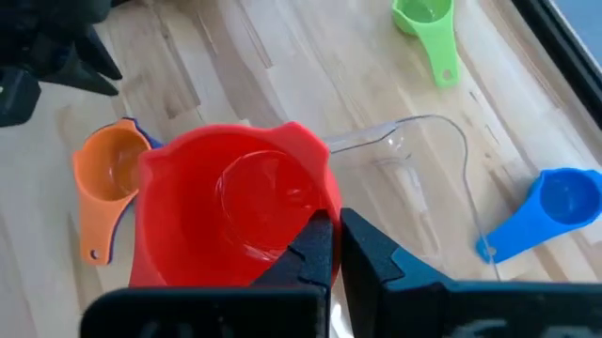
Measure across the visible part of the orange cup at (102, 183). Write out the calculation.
Real size ≈ 14.1 cm
Edge pixels: (81, 255), (121, 120)
Apparent size = √((121 - 81)² + (255 - 120)²) = 141 px
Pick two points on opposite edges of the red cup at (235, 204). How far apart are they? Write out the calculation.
Real size ≈ 7.3 cm
Edge pixels: (136, 204), (340, 204)
Apparent size = 340 - 136 = 204 px
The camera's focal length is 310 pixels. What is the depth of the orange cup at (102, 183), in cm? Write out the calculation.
Depth = focal length × real size / apparent size = 310 × 14.1 / 141 = 31.0 cm
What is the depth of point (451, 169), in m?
0.348
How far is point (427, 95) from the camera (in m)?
0.365
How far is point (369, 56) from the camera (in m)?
0.376
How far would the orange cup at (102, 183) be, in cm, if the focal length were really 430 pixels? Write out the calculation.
Depth = focal length × real size / apparent size = 430 × 14.1 / 141 = 43.0 cm
